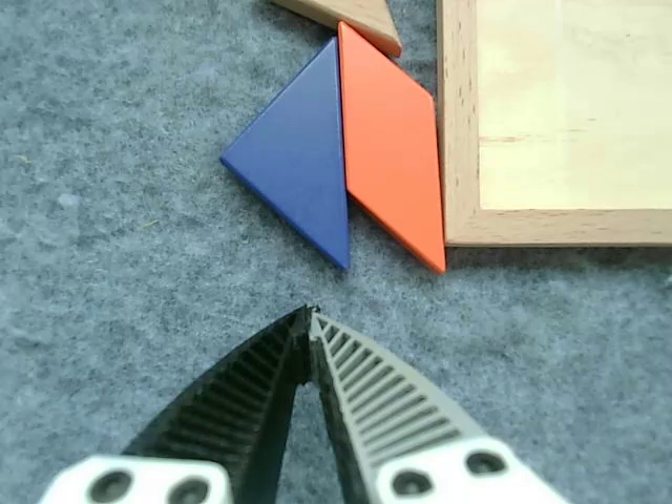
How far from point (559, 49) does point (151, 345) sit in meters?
0.142

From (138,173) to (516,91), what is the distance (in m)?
0.110

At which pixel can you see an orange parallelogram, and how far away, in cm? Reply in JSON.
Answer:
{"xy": [391, 179], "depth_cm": 12.7}

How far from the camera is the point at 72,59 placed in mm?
140

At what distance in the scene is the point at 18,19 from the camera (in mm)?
142

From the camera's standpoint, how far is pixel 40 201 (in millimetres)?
137

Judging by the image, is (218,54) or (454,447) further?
(218,54)

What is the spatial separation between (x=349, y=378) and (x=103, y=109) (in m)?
0.106

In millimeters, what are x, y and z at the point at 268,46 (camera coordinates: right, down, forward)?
(-20, -60, 140)

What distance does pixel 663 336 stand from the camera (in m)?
0.130

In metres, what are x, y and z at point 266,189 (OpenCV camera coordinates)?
(-0.019, -0.017, 0.126)

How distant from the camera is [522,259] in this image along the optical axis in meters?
0.133

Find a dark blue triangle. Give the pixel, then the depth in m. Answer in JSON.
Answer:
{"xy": [299, 179], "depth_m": 0.127}

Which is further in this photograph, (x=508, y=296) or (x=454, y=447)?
(x=508, y=296)

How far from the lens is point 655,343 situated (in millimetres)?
130

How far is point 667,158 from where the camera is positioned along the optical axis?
0.430 feet

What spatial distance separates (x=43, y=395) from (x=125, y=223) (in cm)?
5.3

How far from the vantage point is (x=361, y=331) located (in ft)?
0.432
